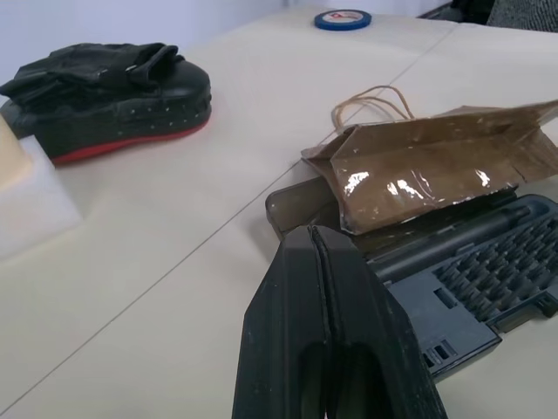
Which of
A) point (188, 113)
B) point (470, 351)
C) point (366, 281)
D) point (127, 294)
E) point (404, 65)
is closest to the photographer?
point (366, 281)

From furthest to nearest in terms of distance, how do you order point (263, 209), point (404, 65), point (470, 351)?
1. point (404, 65)
2. point (263, 209)
3. point (470, 351)

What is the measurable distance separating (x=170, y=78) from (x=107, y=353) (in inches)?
11.52

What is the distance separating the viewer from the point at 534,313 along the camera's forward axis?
0.205 meters

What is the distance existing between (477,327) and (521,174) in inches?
5.80

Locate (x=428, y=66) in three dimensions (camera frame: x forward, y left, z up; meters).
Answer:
(0.500, -0.222, 0.218)

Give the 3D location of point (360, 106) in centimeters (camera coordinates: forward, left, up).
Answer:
(42.2, -10.2, 13.3)

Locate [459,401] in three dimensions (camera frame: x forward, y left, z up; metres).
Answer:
(0.179, -0.096, -0.099)

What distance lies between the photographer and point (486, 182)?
0.263 m

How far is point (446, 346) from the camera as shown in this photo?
18.8 centimetres

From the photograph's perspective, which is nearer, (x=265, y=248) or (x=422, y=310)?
(x=422, y=310)

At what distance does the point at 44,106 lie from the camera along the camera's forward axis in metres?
0.345

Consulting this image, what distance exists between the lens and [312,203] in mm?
277

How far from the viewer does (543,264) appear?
0.221m

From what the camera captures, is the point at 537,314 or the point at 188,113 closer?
the point at 537,314

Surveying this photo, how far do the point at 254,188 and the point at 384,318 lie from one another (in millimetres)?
269

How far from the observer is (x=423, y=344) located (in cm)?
19.0

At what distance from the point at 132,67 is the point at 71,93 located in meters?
0.069

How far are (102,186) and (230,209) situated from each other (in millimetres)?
145

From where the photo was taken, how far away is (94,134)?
35.9 cm

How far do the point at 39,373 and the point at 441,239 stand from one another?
27.6cm

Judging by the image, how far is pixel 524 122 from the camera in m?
0.271

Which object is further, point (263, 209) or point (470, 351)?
point (263, 209)
